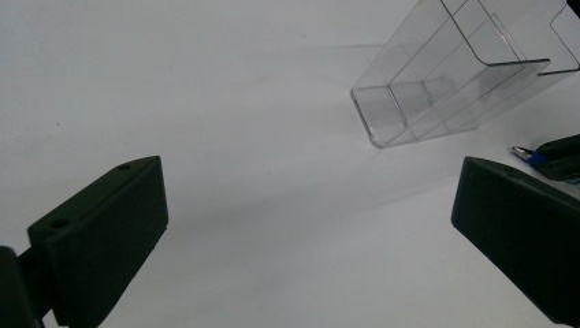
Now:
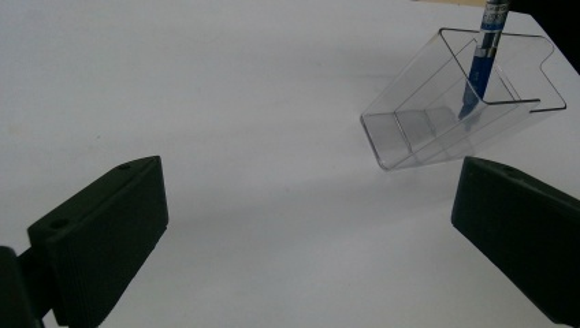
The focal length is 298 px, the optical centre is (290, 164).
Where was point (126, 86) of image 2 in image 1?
[88, 69]
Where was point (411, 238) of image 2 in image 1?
[408, 220]
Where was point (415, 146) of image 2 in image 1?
[410, 120]
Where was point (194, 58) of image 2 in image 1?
[165, 34]
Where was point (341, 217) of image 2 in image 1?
[331, 201]
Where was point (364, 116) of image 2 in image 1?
[355, 91]
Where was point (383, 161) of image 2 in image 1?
[376, 139]
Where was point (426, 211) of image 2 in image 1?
[424, 190]
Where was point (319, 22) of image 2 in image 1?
out of view
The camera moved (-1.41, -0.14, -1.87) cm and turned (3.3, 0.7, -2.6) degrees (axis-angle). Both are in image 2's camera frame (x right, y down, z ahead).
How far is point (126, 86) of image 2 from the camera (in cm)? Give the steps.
Same point in image 1: (88, 69)
Lens distortion: small
With the camera's turn undone = (88, 69) rotated by (-3.3, -0.7, 2.6) degrees = (90, 78)
Disparity in x = 90 - 126 = -36 px
Pixels from centre = 90 - 290 = -200 px
Depth = (focal length · move right - pixels from centre · move ahead) / disparity = (298 · (-1.41) - (-200) · (-1.87)) / (-36) = (-420.18 - 374) / (-36) = -794.18 / (-36) = 22.1 cm
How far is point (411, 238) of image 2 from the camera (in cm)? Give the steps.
Same point in image 1: (408, 220)
Lens distortion: small
With the camera's turn undone = (408, 220) rotated by (-3.3, -0.7, 2.6) degrees = (402, 243)
Disparity in x = 402 - 411 = -9 px, too small to triangulate
Estimated depth ≈ 24.5 cm
